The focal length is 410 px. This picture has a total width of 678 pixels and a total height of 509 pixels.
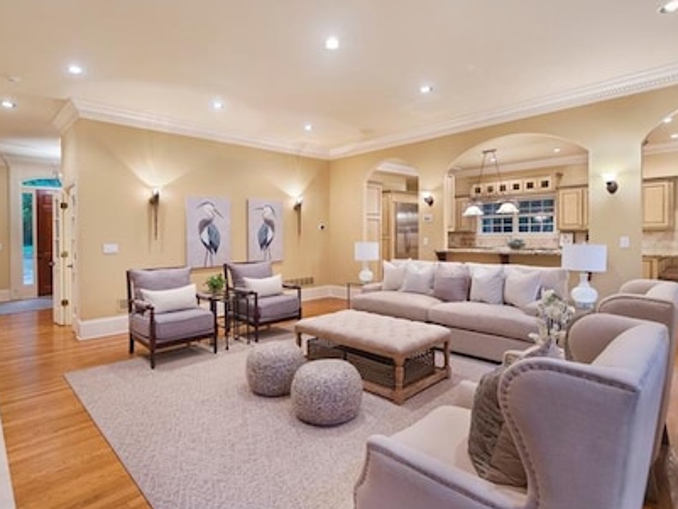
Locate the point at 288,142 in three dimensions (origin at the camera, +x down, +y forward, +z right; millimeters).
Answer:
(-1968, 7255, -927)

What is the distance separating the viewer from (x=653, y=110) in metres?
4.64

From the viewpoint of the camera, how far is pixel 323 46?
145 inches

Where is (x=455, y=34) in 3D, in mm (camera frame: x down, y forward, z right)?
(-1863, 3588, 973)

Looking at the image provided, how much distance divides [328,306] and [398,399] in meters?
4.10

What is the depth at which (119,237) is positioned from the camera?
534 cm

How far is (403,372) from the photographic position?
3278mm

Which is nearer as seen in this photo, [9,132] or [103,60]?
[103,60]

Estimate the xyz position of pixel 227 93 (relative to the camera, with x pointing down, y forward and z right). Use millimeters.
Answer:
(-1880, 4779, -1327)

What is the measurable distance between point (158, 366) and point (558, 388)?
3879 mm

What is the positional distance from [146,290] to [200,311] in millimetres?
648

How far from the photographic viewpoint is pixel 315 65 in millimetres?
4076

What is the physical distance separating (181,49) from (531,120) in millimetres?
4295

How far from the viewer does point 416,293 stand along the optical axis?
17.4ft

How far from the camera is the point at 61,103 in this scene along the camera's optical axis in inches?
195

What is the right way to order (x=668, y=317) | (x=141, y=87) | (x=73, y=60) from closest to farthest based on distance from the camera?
(x=668, y=317) → (x=73, y=60) → (x=141, y=87)

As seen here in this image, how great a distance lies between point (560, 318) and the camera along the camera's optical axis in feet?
6.47

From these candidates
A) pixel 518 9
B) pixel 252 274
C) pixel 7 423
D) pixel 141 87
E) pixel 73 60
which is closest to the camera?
pixel 7 423

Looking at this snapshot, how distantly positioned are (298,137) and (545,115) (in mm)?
3705

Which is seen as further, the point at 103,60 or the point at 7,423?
the point at 103,60

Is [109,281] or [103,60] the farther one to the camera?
[109,281]

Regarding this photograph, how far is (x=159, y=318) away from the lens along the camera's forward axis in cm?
404

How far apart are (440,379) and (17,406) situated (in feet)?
11.1
